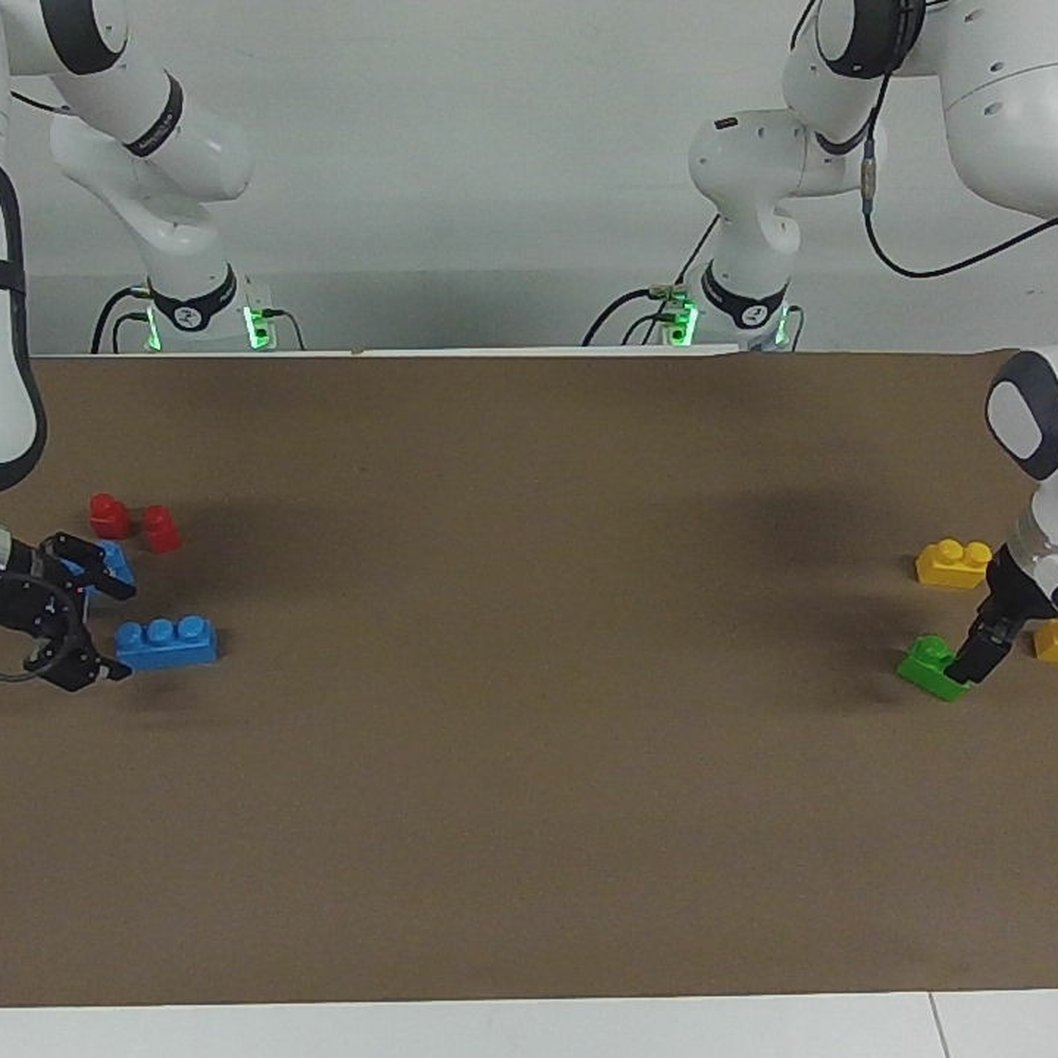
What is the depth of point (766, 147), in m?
1.108
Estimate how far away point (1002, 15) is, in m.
0.725
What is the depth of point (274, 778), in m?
0.898
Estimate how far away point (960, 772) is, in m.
0.909
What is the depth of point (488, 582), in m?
1.037
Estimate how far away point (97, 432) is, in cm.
115.0
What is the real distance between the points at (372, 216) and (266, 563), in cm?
98.4
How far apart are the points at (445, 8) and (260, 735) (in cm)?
120.7
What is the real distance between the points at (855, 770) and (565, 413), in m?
0.554
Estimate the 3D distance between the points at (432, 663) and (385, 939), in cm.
27.8
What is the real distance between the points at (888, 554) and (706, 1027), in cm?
56.8
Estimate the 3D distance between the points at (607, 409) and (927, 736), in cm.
54.5
